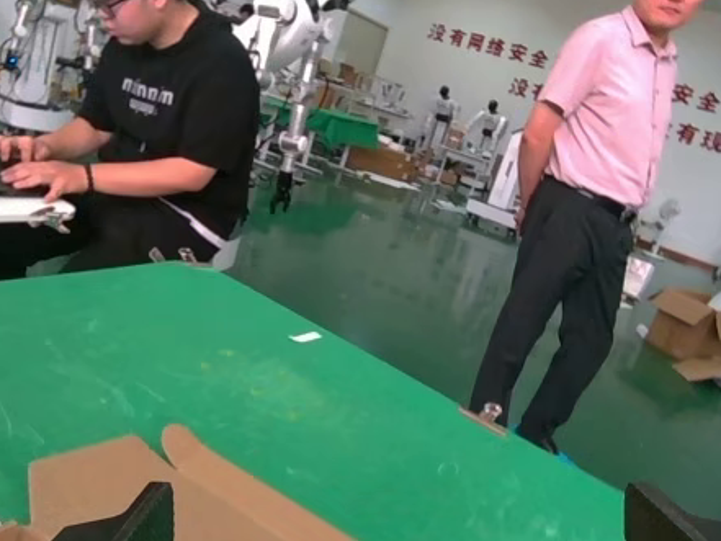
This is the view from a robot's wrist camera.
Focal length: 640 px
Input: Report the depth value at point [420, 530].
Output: 0.65m, roughly.
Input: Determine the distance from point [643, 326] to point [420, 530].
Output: Somewhere around 3.79m.
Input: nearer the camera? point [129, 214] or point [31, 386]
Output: Point [31, 386], by the look of it.
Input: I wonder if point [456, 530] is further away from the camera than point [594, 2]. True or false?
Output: False.
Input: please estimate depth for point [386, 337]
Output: It's about 2.70m away.
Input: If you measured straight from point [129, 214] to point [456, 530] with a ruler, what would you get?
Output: approx 1.13m
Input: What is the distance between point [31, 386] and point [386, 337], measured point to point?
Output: Approximately 2.08m.
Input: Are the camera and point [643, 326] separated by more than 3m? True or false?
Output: True.
